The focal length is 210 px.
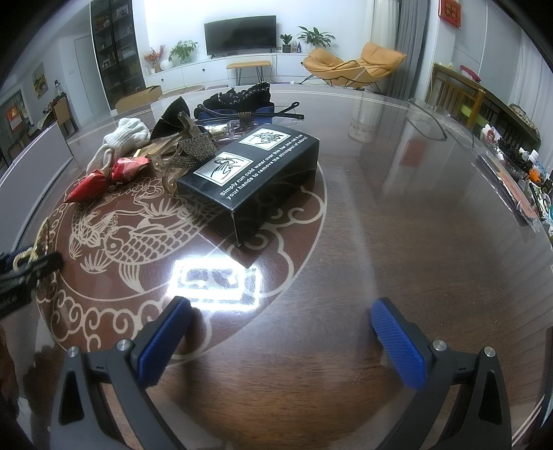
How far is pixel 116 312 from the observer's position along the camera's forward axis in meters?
0.119

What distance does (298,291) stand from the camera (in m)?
0.131

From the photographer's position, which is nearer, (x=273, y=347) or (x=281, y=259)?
(x=273, y=347)

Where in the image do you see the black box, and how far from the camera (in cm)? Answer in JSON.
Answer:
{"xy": [252, 177], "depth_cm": 14.1}

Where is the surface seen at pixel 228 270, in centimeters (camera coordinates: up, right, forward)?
(-2.2, -3.4, 14.0)

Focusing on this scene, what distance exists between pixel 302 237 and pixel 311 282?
0.116ft

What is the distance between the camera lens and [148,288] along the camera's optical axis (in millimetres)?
132

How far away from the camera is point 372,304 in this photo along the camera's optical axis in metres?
0.124

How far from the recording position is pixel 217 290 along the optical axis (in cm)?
13.2

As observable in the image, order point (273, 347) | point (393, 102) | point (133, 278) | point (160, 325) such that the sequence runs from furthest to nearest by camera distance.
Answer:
point (393, 102), point (133, 278), point (273, 347), point (160, 325)

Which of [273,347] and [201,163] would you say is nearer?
[273,347]

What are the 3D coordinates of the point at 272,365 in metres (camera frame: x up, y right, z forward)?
(-0.071, -0.004, 0.105)

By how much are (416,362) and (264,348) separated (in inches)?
3.22

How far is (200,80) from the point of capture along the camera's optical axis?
2.078 metres

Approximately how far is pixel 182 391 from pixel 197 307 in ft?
0.187

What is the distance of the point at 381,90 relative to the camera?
1.893 metres

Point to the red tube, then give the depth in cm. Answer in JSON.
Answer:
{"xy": [104, 178], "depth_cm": 18.4}

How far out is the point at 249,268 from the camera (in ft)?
0.464

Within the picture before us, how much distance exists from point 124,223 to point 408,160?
1.088 feet
